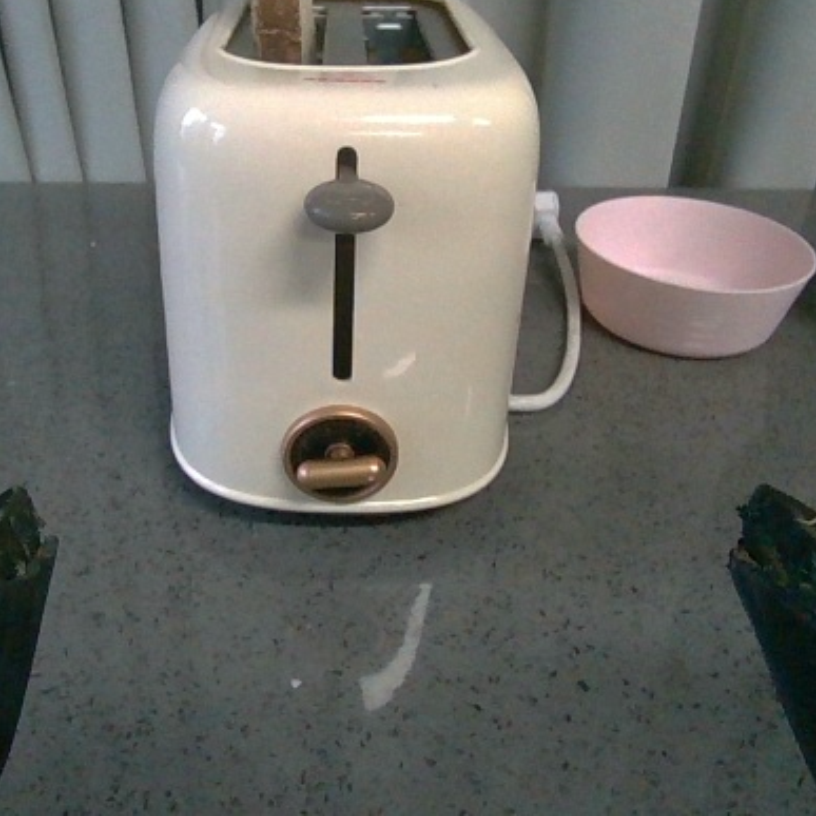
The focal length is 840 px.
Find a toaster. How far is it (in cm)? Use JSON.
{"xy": [346, 195], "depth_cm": 22.3}
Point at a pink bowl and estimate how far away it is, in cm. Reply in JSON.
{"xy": [646, 283], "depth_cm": 39.6}
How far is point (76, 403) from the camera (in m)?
0.38
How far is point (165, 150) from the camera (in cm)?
25.6
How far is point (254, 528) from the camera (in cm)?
31.2
